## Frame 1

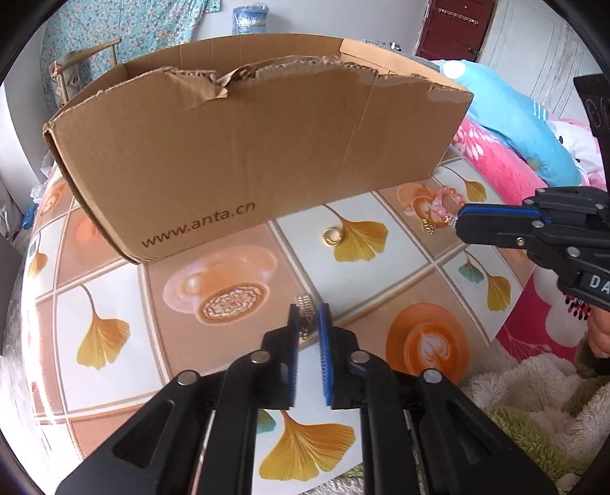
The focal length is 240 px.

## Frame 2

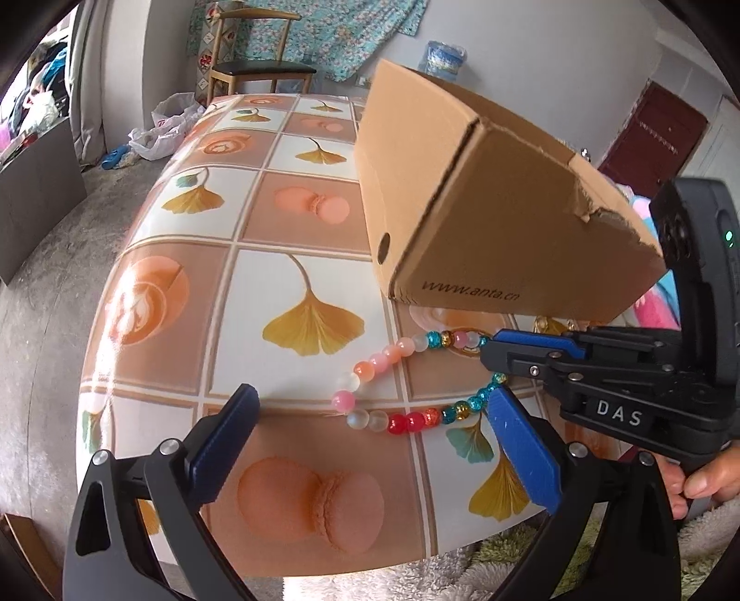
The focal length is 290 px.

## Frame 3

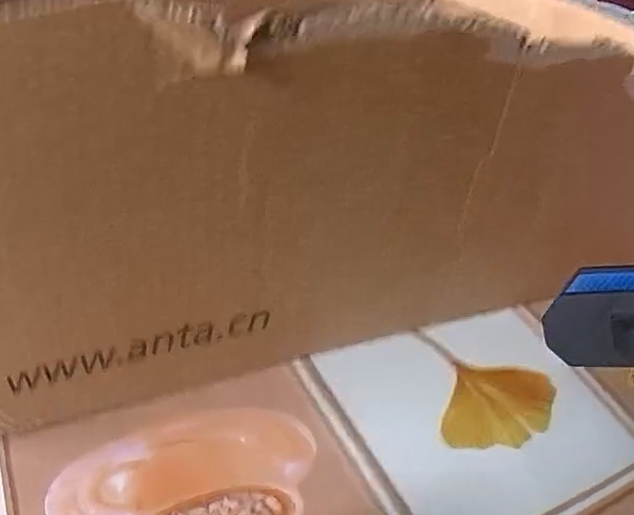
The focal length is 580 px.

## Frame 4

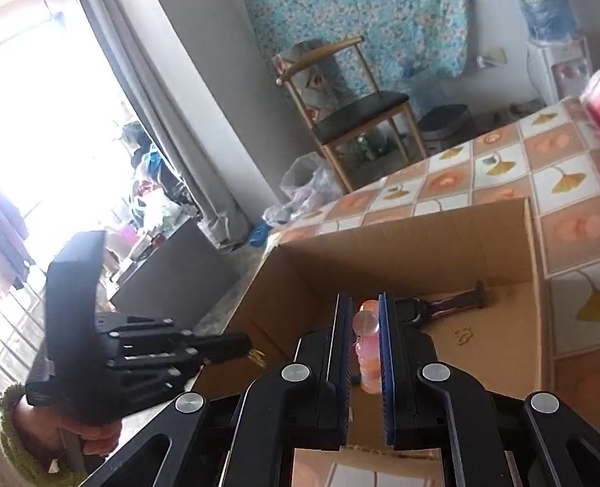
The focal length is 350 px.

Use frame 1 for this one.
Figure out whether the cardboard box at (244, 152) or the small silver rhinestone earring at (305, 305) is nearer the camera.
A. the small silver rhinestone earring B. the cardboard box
B.
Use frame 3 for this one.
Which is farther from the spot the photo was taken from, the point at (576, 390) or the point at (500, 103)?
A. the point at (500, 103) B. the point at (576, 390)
B.
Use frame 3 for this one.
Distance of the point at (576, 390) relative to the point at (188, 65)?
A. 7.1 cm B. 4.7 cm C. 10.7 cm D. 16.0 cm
D.
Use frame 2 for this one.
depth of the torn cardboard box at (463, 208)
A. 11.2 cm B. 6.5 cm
A.
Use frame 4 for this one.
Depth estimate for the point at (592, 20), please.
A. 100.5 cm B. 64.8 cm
A.
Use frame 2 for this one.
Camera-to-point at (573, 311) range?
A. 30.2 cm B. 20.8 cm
B.
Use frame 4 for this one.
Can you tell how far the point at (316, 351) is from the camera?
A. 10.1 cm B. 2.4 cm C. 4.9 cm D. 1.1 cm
A.
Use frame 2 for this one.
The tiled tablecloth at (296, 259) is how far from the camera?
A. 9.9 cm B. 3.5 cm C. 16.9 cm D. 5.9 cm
C.
